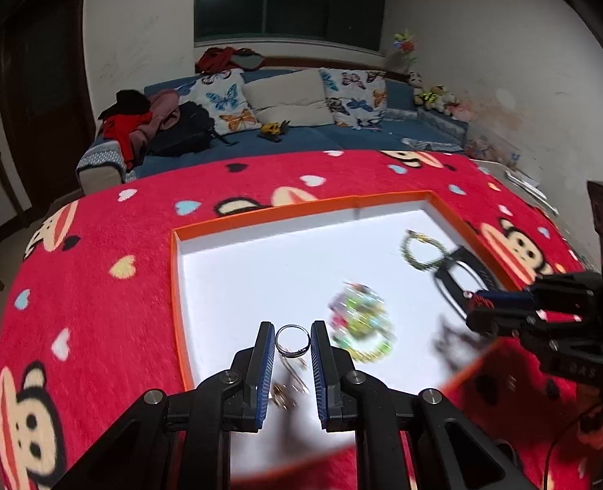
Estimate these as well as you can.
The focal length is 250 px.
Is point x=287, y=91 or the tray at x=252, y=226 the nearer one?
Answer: tray at x=252, y=226
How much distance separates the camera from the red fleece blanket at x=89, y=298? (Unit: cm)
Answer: 17.0
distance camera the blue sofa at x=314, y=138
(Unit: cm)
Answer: 134.9
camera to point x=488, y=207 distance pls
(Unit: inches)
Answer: 13.7
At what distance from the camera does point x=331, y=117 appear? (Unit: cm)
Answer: 161.0
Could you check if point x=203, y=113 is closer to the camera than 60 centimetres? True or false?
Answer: false
